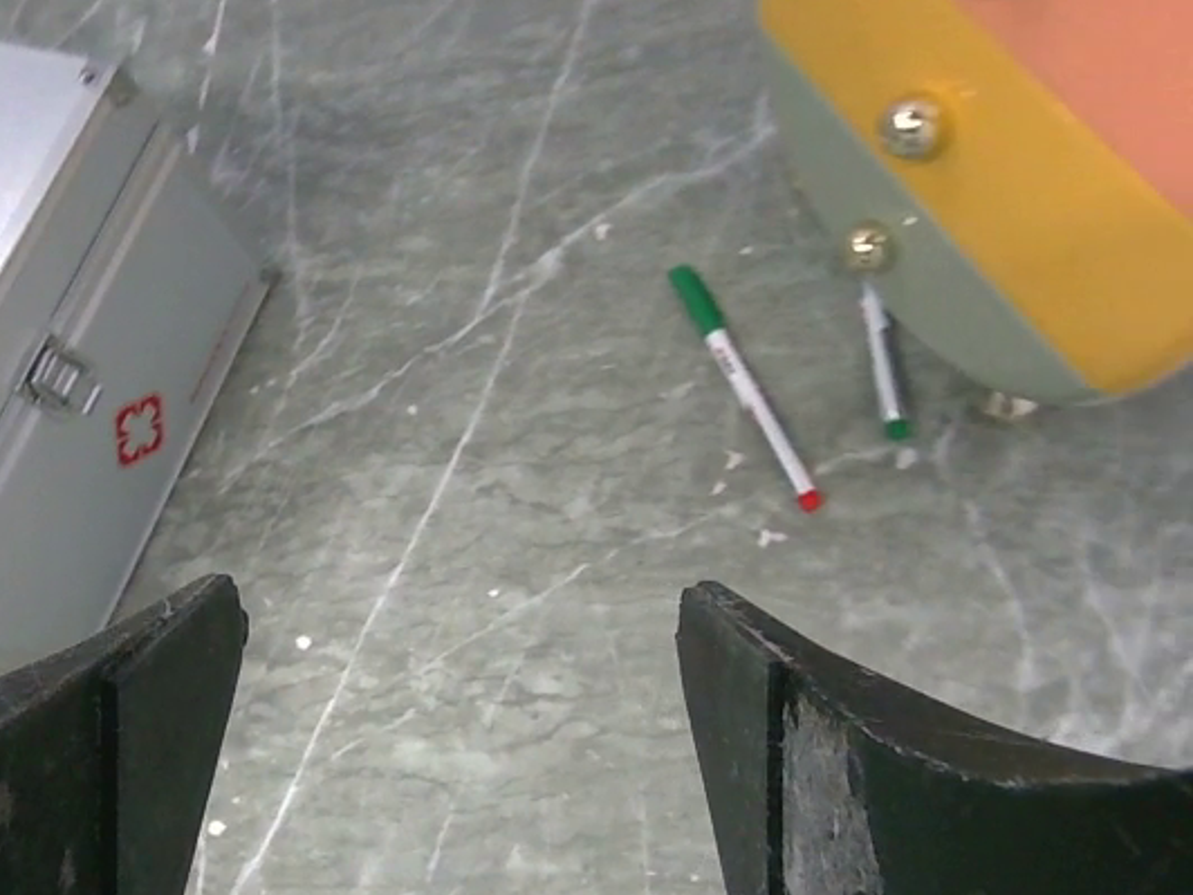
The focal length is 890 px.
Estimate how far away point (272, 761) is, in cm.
42.2
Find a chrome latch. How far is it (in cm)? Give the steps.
Pixel: (59, 382)
Edges: (42, 409), (81, 357)
Apparent size = √((81 − 42)² + (409 − 357)²) = 65 px
True size ≈ 2.8 cm
Depth = focal length × true size ÷ apparent size = 890 × 2.8 ÷ 65 = 38.3 cm
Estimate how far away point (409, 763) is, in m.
0.409
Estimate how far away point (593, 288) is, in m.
0.467
